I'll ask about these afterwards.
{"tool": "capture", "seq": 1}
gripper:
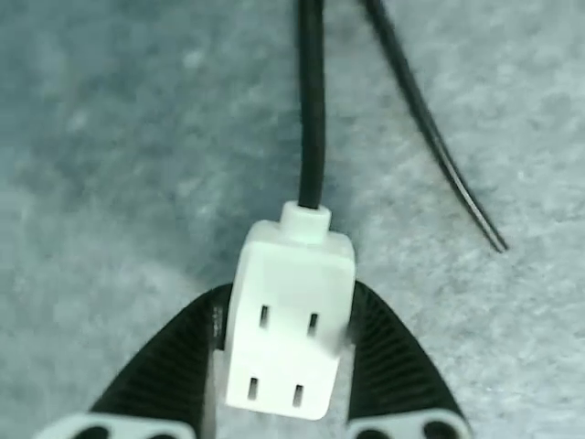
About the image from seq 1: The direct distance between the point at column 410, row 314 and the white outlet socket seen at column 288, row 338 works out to 0.044 m.
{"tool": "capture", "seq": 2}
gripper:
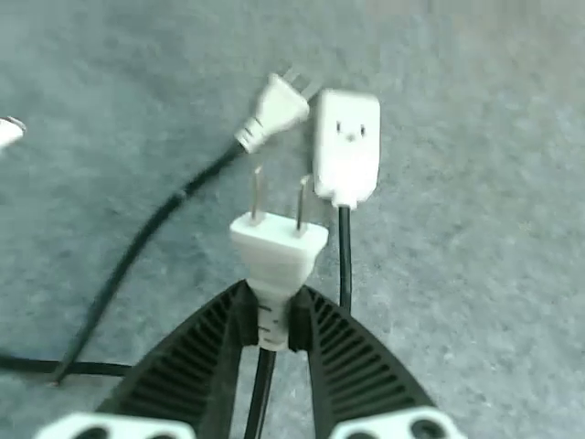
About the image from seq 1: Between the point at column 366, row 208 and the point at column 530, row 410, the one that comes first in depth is the point at column 366, row 208.
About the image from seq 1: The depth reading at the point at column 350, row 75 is 0.093 m.
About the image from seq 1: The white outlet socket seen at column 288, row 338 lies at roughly 0.101 m from the camera.
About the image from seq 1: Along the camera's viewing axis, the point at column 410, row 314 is 0.126 m out.
